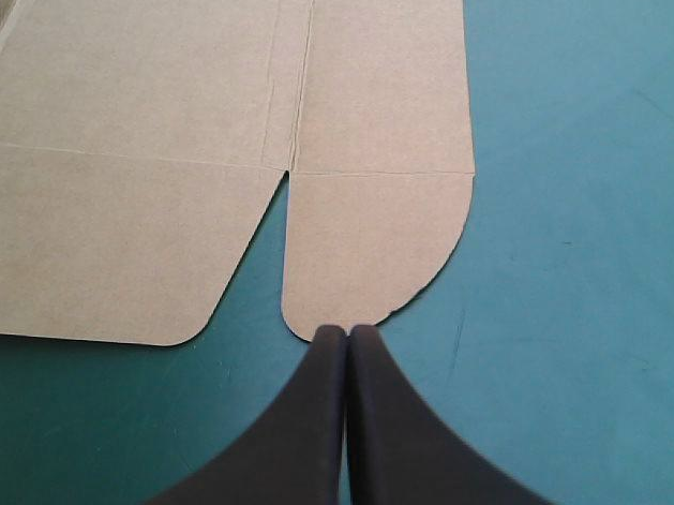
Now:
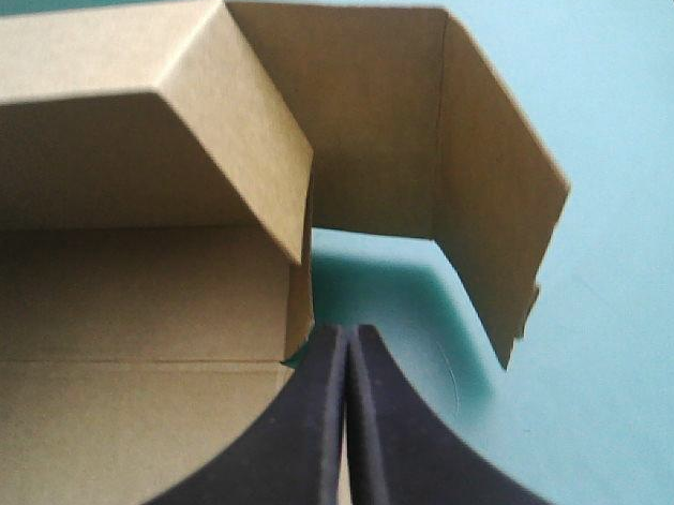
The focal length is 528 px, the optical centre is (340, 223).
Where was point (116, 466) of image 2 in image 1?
[53, 256]
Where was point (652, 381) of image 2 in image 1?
out of view
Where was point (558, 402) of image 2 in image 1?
[603, 215]
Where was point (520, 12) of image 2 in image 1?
out of view
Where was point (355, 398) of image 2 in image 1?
on the gripper
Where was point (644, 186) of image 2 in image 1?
out of view
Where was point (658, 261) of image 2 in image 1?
out of view
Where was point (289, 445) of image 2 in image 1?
on the gripper
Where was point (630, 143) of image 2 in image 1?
out of view
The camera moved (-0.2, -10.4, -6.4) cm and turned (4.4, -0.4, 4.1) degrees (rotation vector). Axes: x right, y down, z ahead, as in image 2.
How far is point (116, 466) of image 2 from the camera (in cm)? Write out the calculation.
Same point in image 1: (53, 256)
Lens distortion: small
With the camera's turn undone = (53, 256) rotated by (-4.4, 0.4, -4.1) degrees = (60, 317)
Parallax in y = 317 − 466 = -149 px
Pixels from centre = 317 − 223 = 94 px
Depth = (focal length × move down − pixels from centre × move ahead) ÷ parallax = (528 × (-10.4) − 94 × (-6.4)) ÷ (-149) = (-5491.2 − (-601.6)) ÷ (-149) = -4889.6 ÷ (-149) = 32.8 cm
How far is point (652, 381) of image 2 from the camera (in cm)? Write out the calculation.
Same point in image 1: out of view, so can't triangulate
Depth by eye ≈ 33.0 cm
